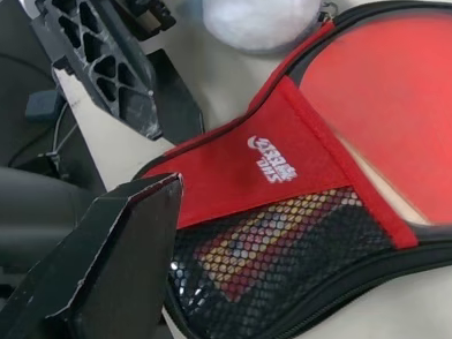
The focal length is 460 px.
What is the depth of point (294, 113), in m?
0.27
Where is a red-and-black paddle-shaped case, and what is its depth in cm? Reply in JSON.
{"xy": [263, 163], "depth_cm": 25.1}
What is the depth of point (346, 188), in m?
0.24
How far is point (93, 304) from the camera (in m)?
0.06
